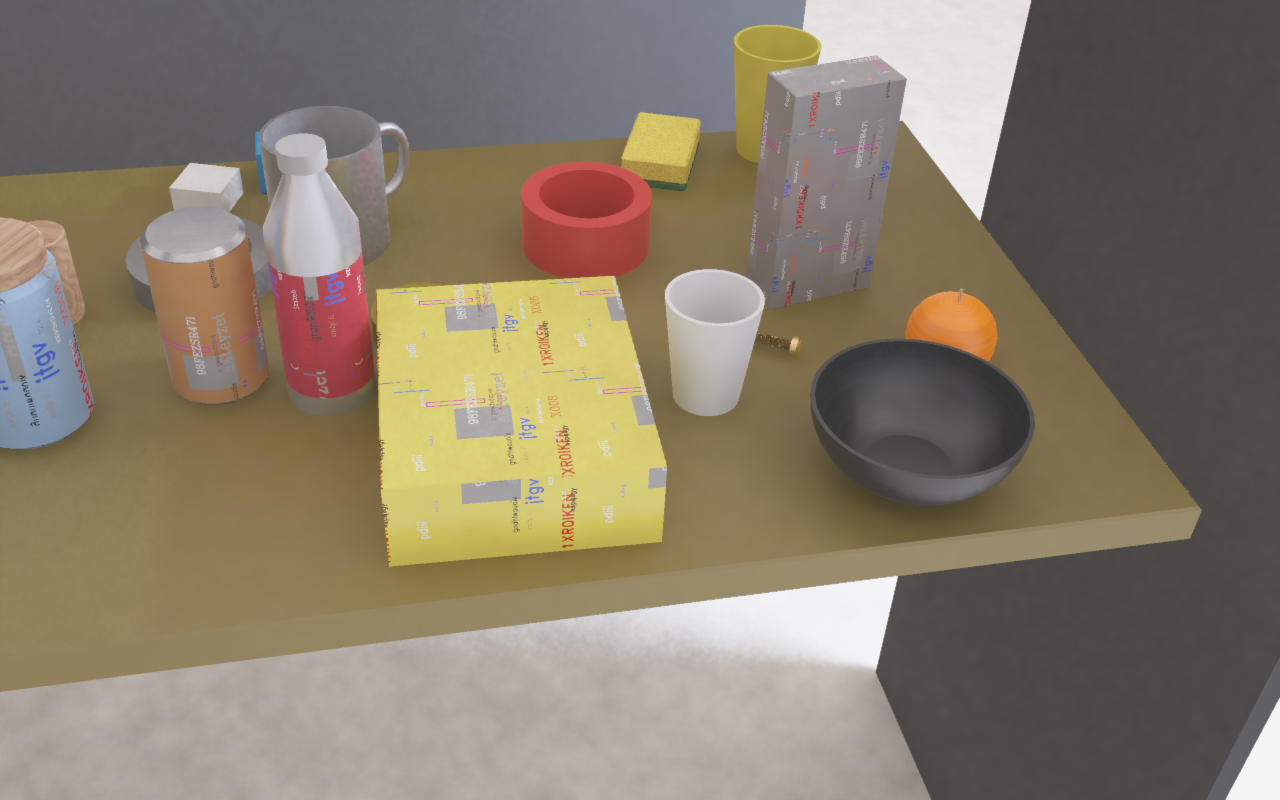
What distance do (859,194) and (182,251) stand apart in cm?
48.2

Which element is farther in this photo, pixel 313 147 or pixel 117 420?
pixel 117 420

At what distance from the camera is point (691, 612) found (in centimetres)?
192.9

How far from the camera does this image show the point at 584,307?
914 millimetres

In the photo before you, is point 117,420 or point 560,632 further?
point 560,632

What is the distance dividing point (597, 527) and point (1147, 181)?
584mm

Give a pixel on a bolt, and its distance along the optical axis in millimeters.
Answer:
(780, 343), 983 millimeters

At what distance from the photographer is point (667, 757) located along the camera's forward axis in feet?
5.683

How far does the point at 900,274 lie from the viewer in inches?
42.51

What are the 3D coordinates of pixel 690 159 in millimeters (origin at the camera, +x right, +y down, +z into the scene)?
(44, -211, 1172)

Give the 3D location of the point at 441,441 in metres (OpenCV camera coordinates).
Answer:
(-0.119, 0.025, 0.799)

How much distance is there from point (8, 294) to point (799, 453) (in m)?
0.506

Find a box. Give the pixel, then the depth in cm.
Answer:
[823, 178], 97.5 cm

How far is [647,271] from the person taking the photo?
1068 mm

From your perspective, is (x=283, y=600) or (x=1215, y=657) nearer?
(x=283, y=600)

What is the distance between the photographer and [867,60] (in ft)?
3.184

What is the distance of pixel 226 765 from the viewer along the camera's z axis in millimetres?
1695

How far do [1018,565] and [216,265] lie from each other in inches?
35.26

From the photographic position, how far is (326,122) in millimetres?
1064
